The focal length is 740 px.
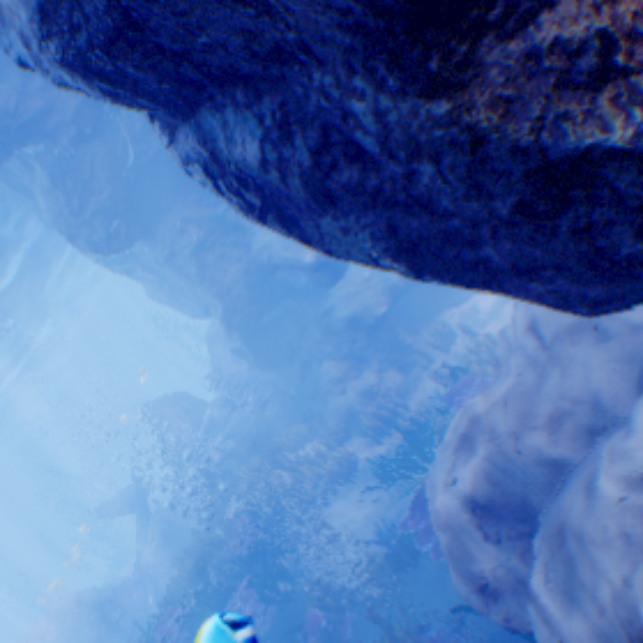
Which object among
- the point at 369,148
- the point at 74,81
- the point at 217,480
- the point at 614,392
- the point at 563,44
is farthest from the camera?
the point at 217,480

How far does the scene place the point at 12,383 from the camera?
44.5 m

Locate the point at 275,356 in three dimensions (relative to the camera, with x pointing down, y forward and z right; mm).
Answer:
(1163, 22860, -1470)

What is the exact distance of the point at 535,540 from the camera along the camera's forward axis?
5336mm

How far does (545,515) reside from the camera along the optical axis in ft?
17.6

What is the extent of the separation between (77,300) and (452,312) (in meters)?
37.7

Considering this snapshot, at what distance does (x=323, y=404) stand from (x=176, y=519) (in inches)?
377

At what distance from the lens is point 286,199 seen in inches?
189

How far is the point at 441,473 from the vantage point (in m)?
7.85

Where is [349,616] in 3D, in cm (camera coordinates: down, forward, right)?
(567, 1375, 57)

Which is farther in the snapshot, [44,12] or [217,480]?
[217,480]

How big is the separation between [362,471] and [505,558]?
35.8 feet

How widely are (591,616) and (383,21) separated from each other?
3559 mm

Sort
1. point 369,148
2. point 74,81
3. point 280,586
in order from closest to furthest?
point 369,148
point 74,81
point 280,586

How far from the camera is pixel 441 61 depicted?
3044 mm

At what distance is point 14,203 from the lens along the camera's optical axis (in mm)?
24832

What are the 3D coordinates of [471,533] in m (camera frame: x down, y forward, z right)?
(2.11, 7.37, 1.43)

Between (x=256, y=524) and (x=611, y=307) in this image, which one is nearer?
(x=611, y=307)

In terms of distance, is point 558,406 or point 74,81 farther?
point 558,406

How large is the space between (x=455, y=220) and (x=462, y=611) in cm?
885

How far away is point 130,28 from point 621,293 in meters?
2.64

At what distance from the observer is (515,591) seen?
7.19m

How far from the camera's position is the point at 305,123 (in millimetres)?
4087
